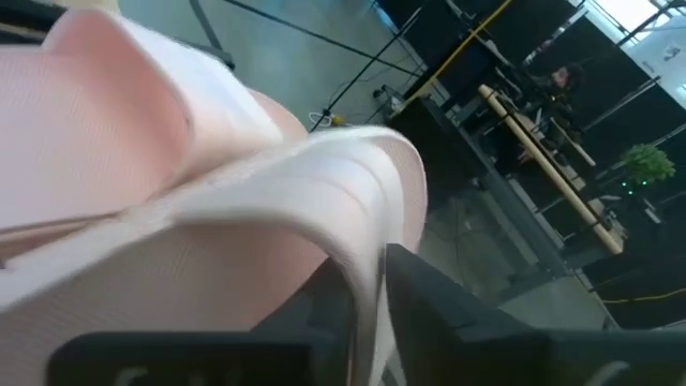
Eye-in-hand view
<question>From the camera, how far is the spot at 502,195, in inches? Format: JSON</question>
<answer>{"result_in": 83.0}</answer>
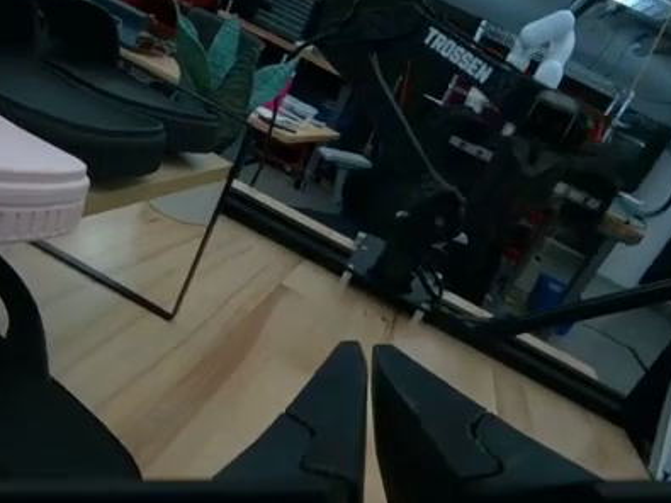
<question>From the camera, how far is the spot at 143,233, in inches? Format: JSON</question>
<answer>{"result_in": 23.6}</answer>
